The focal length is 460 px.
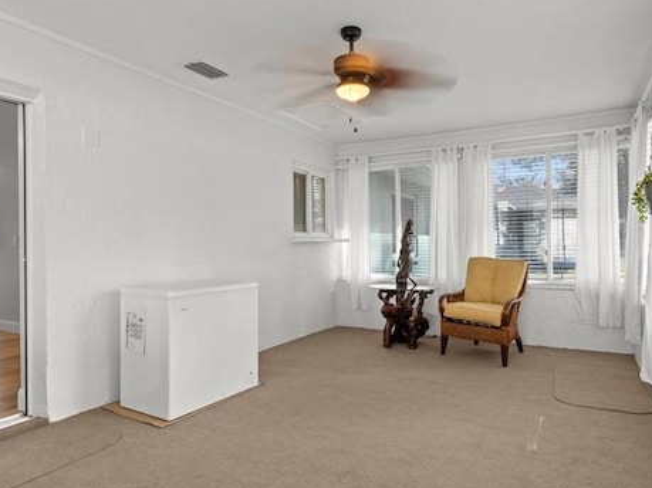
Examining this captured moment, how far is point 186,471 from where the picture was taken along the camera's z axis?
237 centimetres

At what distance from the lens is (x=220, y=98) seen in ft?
14.5

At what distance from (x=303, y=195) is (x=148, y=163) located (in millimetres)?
2324

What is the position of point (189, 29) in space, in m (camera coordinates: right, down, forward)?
(-0.86, -1.37, 3.04)

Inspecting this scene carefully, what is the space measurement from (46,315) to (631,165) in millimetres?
4815

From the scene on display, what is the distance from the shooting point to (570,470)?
2.20 metres

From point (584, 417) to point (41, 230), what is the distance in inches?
147

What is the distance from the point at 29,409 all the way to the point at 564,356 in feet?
14.7

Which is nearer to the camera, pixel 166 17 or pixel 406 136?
pixel 166 17

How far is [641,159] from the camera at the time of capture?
3.63m

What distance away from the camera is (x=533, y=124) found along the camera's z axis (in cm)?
494

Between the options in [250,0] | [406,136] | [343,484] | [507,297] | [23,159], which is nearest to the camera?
[343,484]

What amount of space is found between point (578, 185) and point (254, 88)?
3430mm

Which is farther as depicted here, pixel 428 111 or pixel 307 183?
pixel 307 183

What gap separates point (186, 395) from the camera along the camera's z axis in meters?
3.17

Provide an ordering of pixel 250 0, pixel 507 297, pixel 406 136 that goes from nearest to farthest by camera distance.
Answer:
1. pixel 250 0
2. pixel 507 297
3. pixel 406 136

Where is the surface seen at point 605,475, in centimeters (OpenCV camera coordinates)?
(138, 114, 213)

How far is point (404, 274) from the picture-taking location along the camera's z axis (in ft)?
16.4

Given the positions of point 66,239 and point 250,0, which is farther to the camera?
point 66,239

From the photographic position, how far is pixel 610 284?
442 cm

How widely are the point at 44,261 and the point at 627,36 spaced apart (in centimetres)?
408

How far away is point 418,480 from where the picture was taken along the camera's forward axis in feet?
7.16

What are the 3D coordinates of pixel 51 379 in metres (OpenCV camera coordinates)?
(-1.77, 0.89, 3.13)
